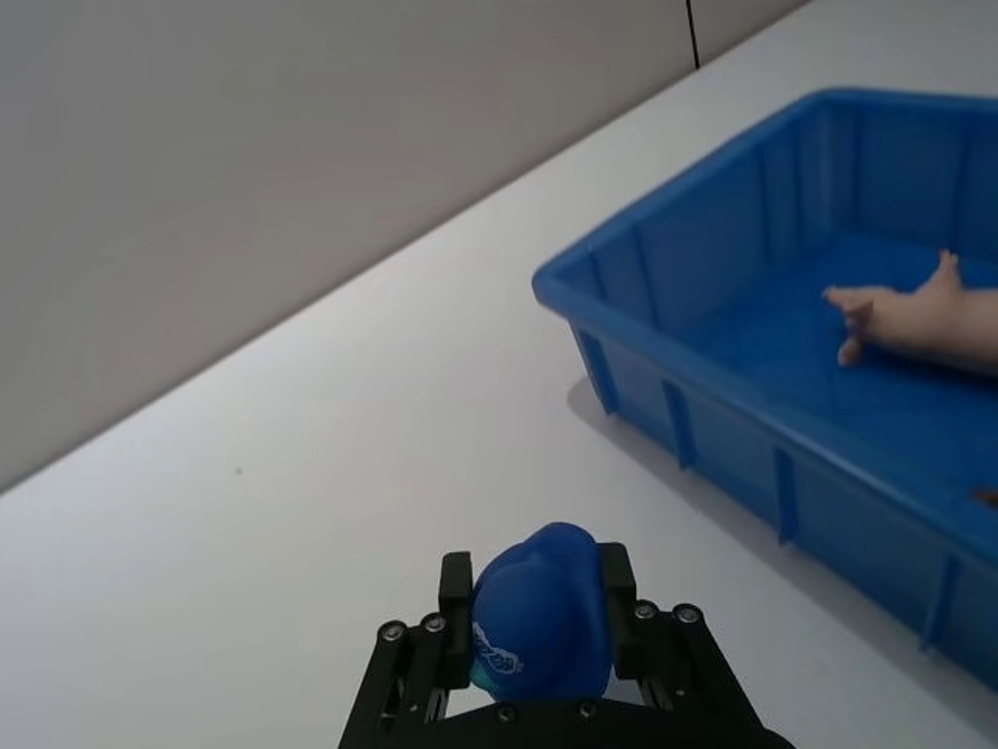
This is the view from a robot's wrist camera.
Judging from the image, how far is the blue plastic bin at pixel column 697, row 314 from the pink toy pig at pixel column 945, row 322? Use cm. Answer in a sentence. The actual distance between the blue plastic bin at pixel column 697, row 314 and the pink toy pig at pixel column 945, row 322 is close to 9.9 centimetres.
